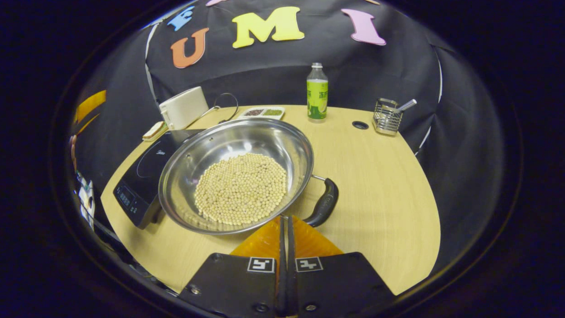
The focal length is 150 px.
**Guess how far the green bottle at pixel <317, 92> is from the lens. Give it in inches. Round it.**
14 inches

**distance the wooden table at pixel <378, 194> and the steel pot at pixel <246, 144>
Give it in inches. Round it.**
12 inches

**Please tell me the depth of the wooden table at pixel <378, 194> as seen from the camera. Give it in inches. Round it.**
8 inches

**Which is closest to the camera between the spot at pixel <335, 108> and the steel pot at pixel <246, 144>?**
the steel pot at pixel <246, 144>

